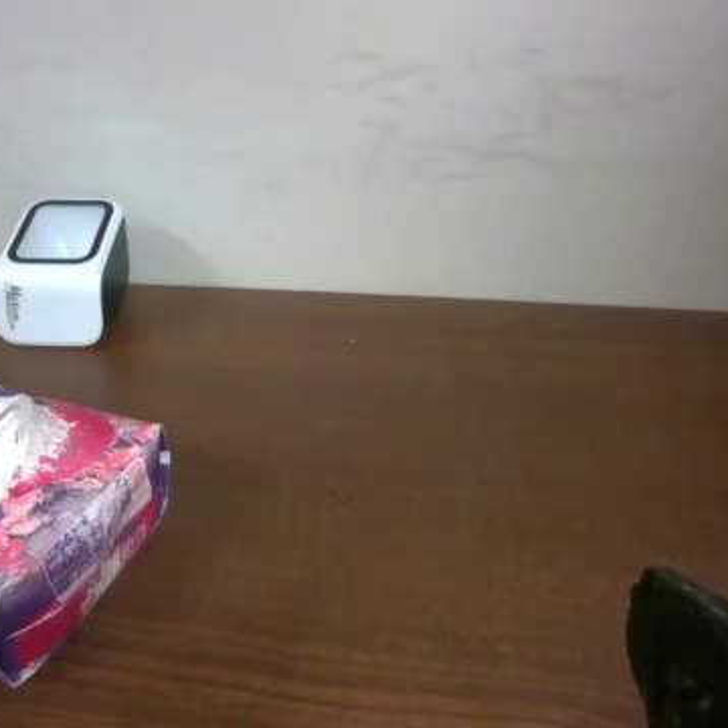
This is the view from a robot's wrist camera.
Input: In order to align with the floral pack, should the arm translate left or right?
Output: Left
